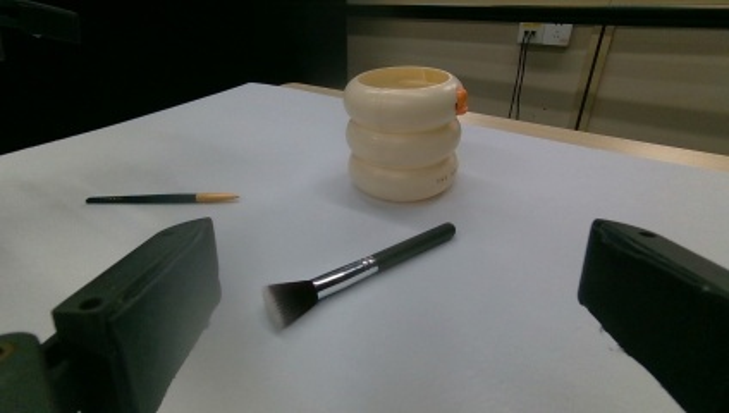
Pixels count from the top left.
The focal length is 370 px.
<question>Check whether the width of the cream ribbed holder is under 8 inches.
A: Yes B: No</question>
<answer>A</answer>
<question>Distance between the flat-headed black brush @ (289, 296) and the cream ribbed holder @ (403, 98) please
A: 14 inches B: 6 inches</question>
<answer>B</answer>
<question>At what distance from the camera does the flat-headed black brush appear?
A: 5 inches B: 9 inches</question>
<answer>B</answer>
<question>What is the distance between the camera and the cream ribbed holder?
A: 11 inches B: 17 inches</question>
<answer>A</answer>
